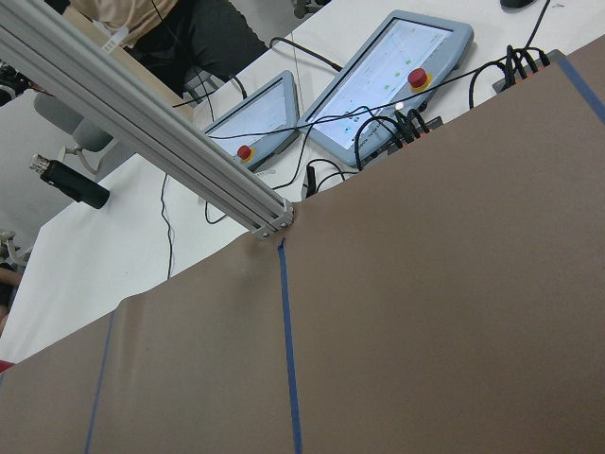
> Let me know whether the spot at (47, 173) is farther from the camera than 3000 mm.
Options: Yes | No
No
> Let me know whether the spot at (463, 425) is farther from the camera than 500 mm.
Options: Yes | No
No
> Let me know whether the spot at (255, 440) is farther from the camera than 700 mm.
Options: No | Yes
No
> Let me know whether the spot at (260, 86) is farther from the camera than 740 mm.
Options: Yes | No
Yes
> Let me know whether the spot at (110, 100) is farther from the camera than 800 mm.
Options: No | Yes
No
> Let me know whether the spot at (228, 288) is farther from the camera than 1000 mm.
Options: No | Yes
No
